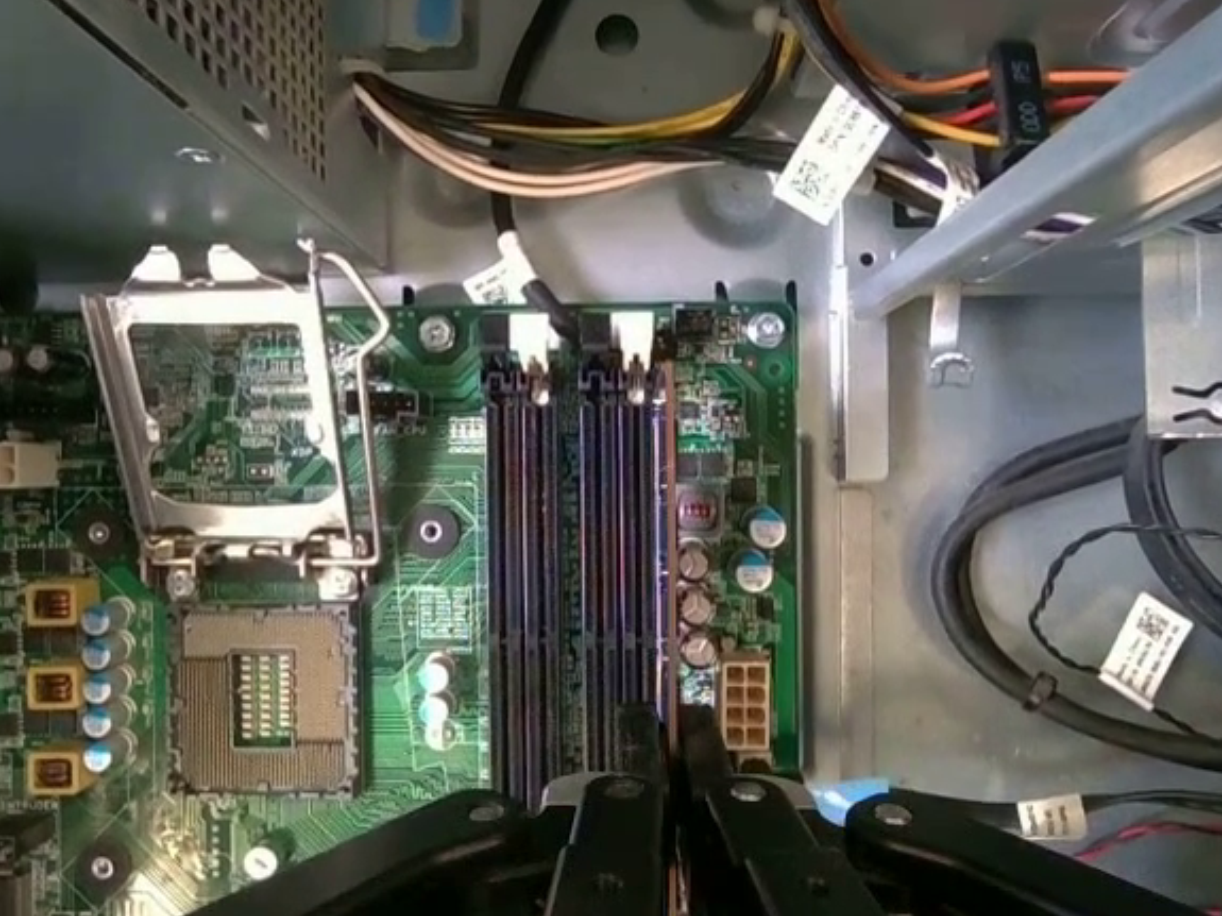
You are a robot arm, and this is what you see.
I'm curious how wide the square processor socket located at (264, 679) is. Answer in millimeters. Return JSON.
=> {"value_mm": 41}
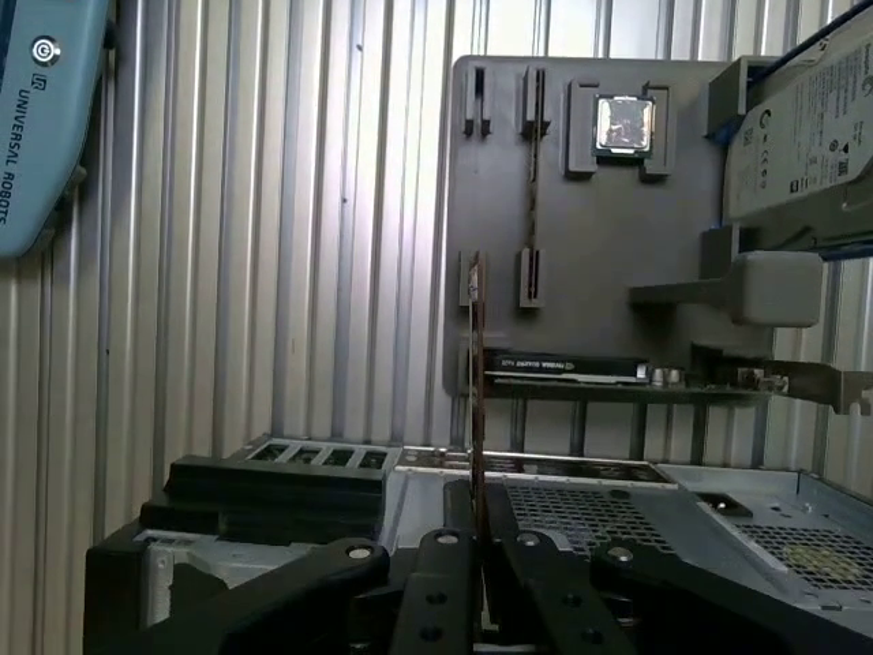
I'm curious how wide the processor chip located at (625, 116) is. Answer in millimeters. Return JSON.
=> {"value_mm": 33}
